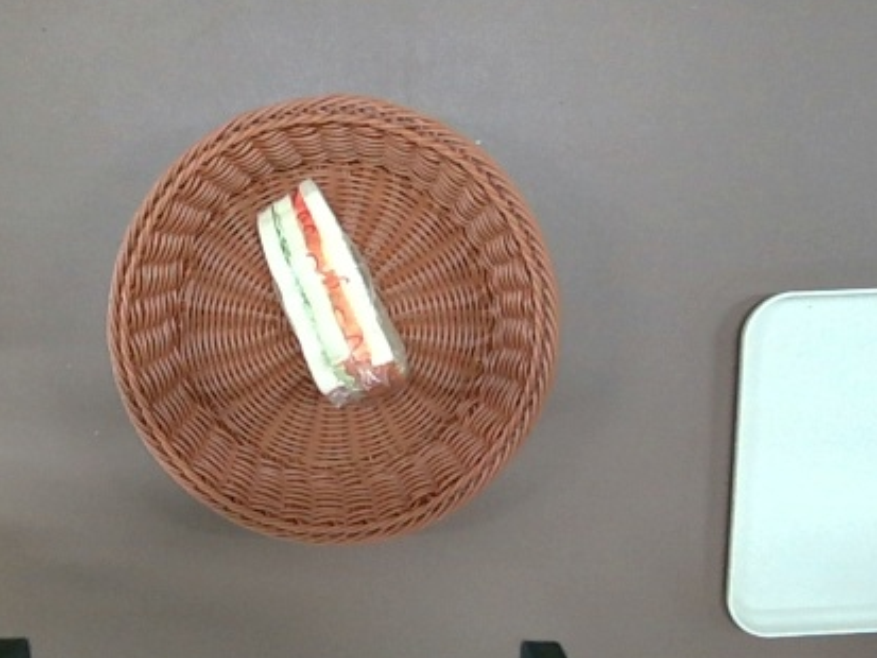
remaining stroke from the fingertips to the reddish-brown wicker basket at (x=226, y=408) - 43 centimetres.
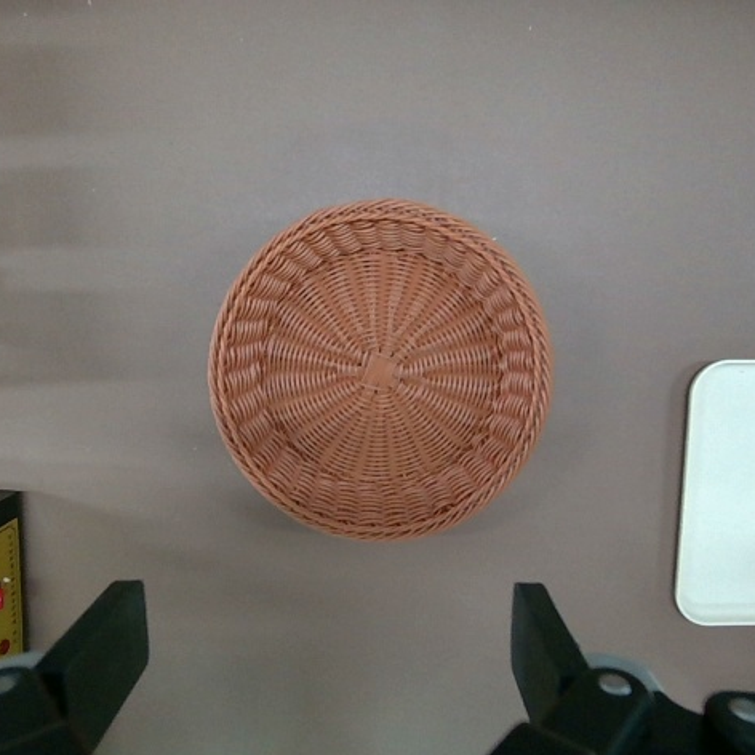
remaining stroke from the fingertips to the reddish-brown wicker basket at (x=381, y=359) - 41 centimetres.
